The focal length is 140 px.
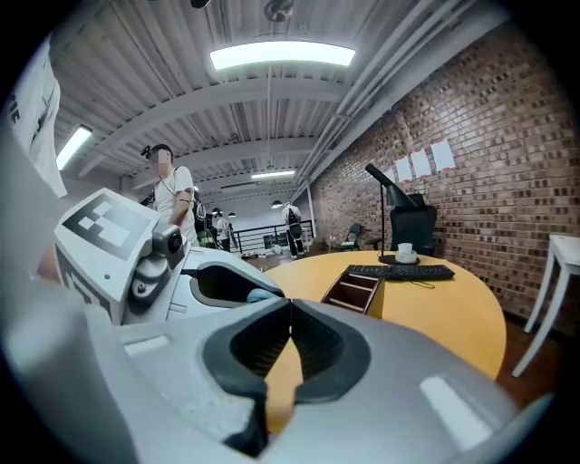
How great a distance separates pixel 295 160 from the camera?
395.6 centimetres

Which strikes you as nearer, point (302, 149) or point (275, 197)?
point (302, 149)

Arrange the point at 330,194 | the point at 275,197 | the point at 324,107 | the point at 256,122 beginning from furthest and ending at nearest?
1. the point at 275,197
2. the point at 330,194
3. the point at 256,122
4. the point at 324,107

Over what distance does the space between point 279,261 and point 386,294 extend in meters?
3.31

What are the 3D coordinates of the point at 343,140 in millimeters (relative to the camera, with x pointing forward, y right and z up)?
(2490, 1084, 1897)

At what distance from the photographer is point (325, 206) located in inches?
159.39

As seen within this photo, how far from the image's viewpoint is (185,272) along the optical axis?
0.337 ft

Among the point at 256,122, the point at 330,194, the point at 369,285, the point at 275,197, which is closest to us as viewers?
the point at 369,285

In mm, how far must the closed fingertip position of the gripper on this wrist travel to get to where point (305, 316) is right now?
30

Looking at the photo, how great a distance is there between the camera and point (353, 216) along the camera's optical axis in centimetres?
275.3

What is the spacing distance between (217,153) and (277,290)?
137.57 inches

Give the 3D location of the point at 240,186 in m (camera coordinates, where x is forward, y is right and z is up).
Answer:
(4.686, -1.863, 1.618)

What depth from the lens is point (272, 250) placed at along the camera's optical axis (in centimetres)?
462.0

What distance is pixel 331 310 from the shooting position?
8.1 cm

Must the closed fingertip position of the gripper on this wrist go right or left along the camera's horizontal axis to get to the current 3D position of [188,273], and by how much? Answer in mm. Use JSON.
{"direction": "left", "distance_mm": 88}

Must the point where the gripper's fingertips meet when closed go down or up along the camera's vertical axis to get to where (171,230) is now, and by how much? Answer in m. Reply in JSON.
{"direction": "up", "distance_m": 0.053}

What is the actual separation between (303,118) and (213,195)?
4036 mm

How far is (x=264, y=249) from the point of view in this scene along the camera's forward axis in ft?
15.71

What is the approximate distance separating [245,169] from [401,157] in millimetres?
4185

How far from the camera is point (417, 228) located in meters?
1.08

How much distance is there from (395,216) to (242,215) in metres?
4.55

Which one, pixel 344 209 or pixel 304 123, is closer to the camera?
pixel 304 123

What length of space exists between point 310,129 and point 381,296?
10.931 ft

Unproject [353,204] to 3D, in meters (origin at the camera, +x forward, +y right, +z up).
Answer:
(2.681, 1.296, 0.546)

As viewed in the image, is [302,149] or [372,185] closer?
[372,185]

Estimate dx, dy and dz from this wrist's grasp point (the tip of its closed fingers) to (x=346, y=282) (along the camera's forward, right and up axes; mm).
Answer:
(215, 146, -79)

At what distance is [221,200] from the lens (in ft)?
15.16
